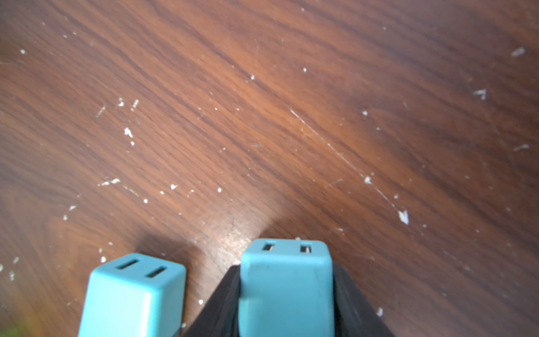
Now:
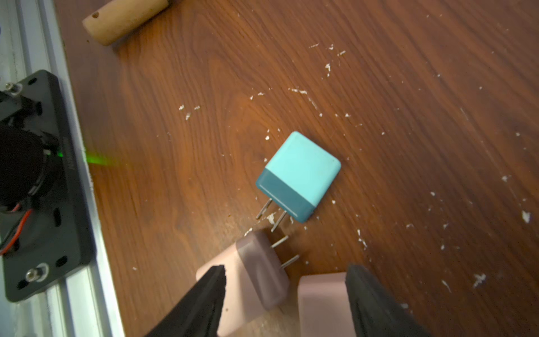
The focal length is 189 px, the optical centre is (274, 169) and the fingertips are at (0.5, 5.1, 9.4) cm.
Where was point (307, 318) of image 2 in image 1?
out of view
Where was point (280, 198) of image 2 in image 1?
out of view
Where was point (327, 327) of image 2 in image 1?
out of view
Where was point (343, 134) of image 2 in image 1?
[178, 213]
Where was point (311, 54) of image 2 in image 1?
[103, 125]
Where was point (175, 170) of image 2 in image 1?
out of view
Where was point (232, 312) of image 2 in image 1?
out of view
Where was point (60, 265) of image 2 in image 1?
out of view
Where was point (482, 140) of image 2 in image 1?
[329, 142]
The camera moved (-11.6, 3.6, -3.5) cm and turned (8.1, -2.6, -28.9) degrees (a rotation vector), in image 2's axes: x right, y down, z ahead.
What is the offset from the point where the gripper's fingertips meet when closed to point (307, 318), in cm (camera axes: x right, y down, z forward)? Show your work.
Match in image 1: out of view, so can't triangulate
Depth by eye: about 10.3 cm
Right of the camera: about 1.8 cm
Down from the camera: about 7.6 cm
From the fingertips = (right, down, depth) - fingertips = (1.8, 7.6, 10.3) - (0.5, 5.1, 9.4) = (1.3, 2.5, 0.9) cm
Between the fingers? no
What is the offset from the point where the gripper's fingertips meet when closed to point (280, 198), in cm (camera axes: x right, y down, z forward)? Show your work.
Match in image 1: out of view, so can't triangulate
Depth by eye: about 11.8 cm
Right of the camera = (x - centre x) * depth / focal length = (280 - 274) * 11.8 / 189 = 0.4 cm
Down from the camera = (y - centre y) * depth / focal length = (198 - 169) * 11.8 / 189 = 1.8 cm
From the fingertips = (right, down, depth) - fingertips = (0.4, 1.8, 11.8) - (0.5, 5.1, 9.4) = (-0.1, -3.3, 2.4) cm
Between the fingers? no
